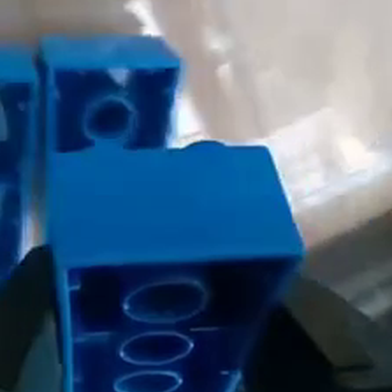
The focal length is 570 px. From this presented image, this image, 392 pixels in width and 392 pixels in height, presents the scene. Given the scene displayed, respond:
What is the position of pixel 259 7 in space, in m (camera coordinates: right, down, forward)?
(0.018, -0.056, 0.175)

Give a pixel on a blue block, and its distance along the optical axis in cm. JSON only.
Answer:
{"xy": [164, 280], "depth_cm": 7.7}

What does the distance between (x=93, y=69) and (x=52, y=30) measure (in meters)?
0.032

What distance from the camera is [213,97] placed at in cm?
18.7

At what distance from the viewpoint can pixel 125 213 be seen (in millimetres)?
74

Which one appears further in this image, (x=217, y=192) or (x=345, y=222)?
(x=345, y=222)

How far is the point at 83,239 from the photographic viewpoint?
71 millimetres

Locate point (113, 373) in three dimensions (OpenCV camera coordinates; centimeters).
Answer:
(-1.4, 3.0, 9.7)

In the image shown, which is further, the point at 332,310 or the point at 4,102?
the point at 4,102

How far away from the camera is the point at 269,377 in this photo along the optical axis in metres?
0.083

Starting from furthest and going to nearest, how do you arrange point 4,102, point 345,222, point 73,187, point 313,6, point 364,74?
point 345,222
point 364,74
point 313,6
point 4,102
point 73,187

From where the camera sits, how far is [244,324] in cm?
8.7

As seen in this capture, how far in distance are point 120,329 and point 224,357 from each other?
18 mm

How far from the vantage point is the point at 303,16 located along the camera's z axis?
0.183 meters

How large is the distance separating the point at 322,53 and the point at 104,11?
75 millimetres

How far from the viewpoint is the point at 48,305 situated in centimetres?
8.5

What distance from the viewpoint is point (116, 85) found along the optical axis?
13.5cm
